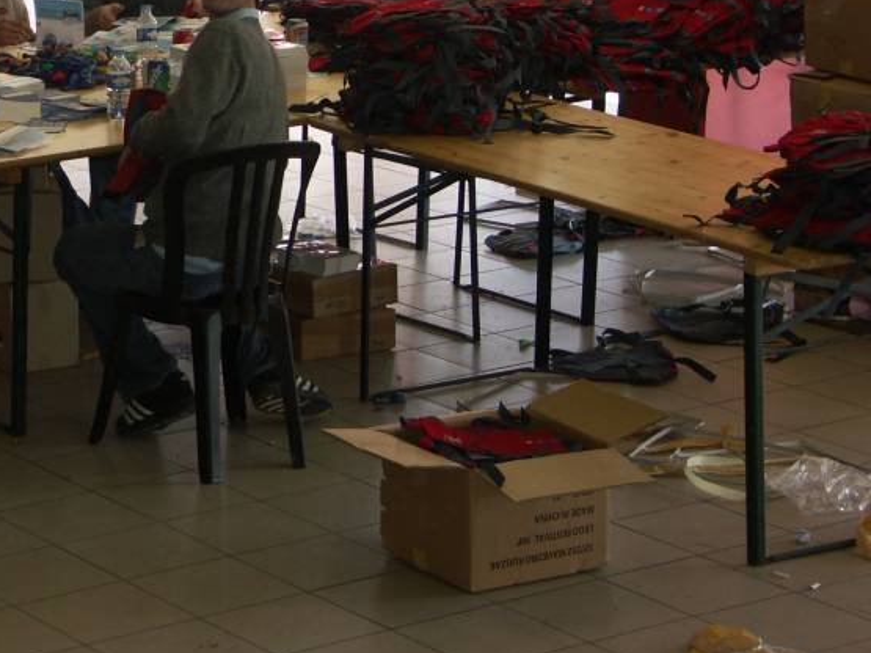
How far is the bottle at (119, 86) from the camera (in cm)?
891.5
